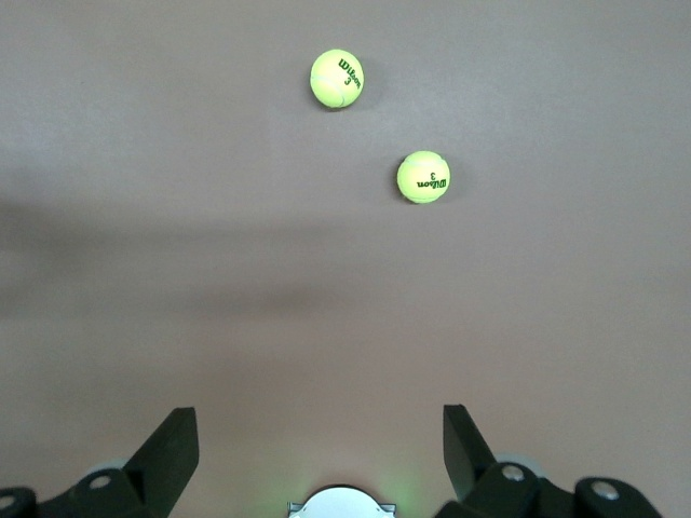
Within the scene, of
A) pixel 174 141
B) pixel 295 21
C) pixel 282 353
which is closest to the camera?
pixel 295 21

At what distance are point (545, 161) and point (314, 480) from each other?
630 mm

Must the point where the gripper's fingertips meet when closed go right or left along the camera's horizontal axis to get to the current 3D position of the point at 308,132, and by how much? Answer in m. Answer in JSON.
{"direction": "left", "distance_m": 0.044}

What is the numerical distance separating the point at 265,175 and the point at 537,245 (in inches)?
16.01

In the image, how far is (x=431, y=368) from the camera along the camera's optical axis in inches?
25.92

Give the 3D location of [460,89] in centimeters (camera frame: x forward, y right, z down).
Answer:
(56.1, 15.2, -23.2)

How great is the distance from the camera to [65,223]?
614 millimetres

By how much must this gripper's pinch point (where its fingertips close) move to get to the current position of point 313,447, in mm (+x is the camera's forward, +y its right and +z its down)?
(533, -47, 253)

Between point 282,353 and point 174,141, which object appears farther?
point 282,353

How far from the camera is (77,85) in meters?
0.568

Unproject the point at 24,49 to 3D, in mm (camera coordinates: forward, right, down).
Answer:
(558, -435, -285)

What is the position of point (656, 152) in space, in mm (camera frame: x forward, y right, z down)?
(574, 429, -150)

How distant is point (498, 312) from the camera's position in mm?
634

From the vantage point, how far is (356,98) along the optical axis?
56.6 cm

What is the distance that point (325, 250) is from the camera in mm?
618

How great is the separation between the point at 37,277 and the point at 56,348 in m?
0.118

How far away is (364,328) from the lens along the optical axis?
645 mm

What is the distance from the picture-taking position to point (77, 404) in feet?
2.253

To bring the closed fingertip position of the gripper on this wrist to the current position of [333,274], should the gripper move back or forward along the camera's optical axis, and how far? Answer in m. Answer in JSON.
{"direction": "forward", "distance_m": 0.462}

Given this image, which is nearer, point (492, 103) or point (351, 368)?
point (492, 103)

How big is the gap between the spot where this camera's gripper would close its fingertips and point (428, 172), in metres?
0.417

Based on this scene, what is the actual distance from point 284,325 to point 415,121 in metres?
0.356

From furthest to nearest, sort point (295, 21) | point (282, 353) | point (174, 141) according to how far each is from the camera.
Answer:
point (282, 353)
point (174, 141)
point (295, 21)

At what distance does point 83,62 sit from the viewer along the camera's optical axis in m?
0.561

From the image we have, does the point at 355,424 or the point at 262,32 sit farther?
the point at 355,424

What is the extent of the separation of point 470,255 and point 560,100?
24.1cm

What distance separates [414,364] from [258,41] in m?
0.517
